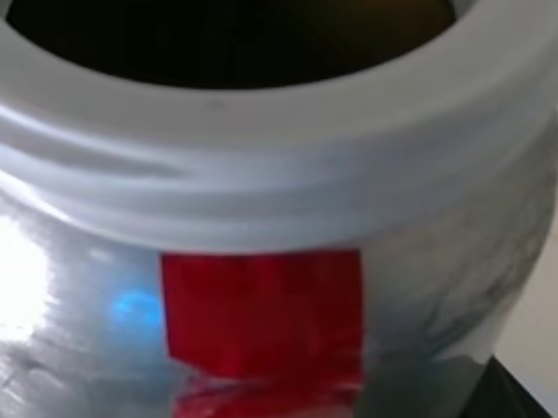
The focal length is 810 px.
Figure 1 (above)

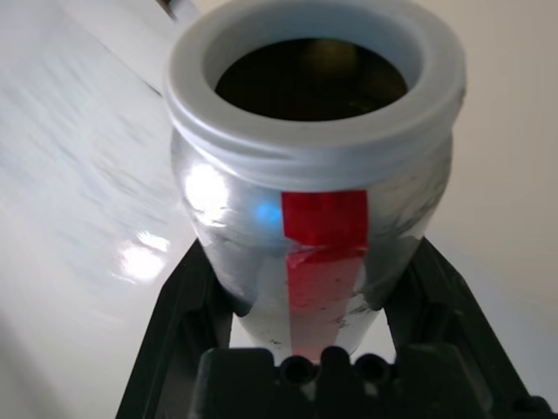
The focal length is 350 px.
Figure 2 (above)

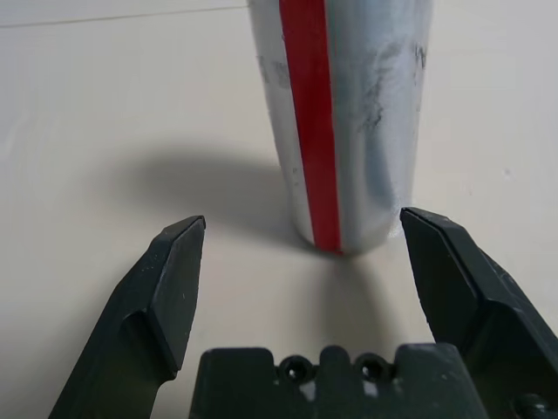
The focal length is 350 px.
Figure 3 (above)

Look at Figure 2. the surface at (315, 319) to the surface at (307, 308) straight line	7 mm
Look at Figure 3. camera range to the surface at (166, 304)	85 mm
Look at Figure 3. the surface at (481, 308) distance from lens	77 mm
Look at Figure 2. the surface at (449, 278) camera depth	84 mm
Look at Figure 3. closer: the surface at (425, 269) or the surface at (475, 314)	the surface at (475, 314)
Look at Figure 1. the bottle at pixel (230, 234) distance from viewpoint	52 mm
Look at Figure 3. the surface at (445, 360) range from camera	61 mm
